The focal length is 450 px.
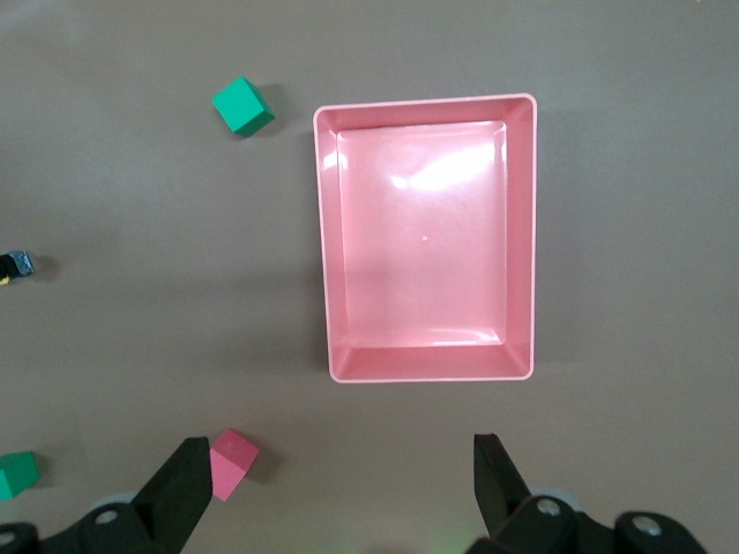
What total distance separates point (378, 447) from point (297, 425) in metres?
0.12

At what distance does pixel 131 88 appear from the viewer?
59.8cm

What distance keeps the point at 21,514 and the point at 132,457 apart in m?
0.23

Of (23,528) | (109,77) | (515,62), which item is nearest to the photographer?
(23,528)

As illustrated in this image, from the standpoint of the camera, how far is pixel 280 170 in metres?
0.60

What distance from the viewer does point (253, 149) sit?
600mm

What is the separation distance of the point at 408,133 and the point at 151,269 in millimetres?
410

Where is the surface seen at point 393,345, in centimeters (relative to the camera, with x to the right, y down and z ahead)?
(2.9, 9.5, 63.4)

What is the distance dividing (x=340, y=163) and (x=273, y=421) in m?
0.39

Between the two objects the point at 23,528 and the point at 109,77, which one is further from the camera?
the point at 109,77

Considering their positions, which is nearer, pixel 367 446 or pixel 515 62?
pixel 515 62

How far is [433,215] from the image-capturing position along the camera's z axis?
595 mm

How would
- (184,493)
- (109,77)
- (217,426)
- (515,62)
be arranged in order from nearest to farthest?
(184,493) < (515,62) < (109,77) < (217,426)

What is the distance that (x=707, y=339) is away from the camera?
0.59 metres

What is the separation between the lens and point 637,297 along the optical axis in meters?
0.59

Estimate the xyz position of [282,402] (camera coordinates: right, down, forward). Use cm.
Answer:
(-13.4, 18.4, 66.3)

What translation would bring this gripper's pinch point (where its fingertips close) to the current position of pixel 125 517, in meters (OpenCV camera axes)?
(-0.047, -0.004, -0.061)

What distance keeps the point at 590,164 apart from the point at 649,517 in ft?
1.82

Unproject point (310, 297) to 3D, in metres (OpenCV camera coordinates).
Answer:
(-0.088, 0.026, 0.630)

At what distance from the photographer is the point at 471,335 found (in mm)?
622

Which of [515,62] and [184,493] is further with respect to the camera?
[515,62]

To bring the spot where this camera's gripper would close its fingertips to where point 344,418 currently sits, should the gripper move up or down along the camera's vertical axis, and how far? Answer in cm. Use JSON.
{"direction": "down", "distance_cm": 14.7}

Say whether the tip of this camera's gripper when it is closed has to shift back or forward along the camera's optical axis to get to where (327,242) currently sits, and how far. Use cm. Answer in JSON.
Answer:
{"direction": "forward", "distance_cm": 37.2}

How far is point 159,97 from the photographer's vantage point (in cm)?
59.7

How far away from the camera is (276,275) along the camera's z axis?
2.063ft

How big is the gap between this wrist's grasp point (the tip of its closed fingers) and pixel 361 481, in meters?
0.57

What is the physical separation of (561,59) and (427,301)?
349mm
